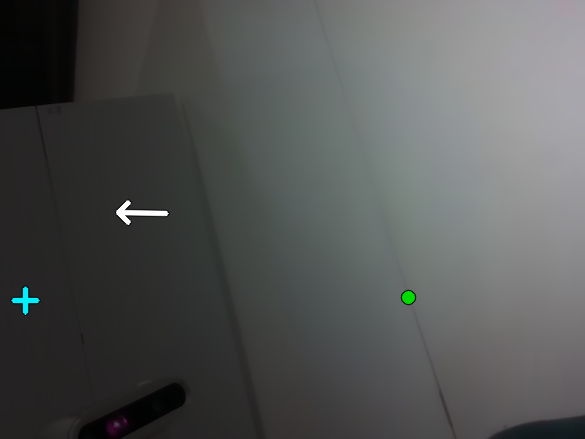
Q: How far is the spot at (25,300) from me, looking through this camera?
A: It's 3.8 feet away.
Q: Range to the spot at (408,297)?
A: 2.3 feet.
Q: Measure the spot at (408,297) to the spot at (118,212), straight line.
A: About 2.6 feet apart.
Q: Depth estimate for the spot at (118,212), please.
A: It's about 4.1 feet away.
